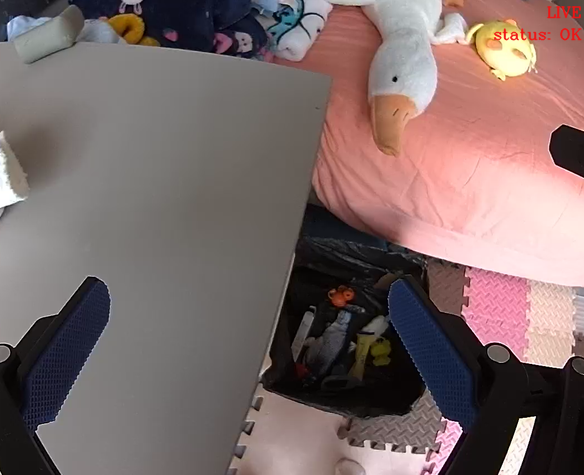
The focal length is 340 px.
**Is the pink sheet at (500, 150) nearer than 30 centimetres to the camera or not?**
No.

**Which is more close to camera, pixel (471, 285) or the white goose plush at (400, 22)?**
The white goose plush at (400, 22).

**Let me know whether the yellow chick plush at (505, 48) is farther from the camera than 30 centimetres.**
Yes.

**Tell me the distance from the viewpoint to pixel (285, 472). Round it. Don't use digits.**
Seventy-four centimetres.

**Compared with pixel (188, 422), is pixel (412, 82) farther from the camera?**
Yes.

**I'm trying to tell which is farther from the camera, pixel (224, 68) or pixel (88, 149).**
Pixel (224, 68).

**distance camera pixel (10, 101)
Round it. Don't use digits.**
Twenty-one centimetres.

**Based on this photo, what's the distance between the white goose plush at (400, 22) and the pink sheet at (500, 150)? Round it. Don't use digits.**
Thirty-six centimetres.

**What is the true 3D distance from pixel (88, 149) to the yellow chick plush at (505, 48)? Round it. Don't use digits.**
Ninety-eight centimetres.

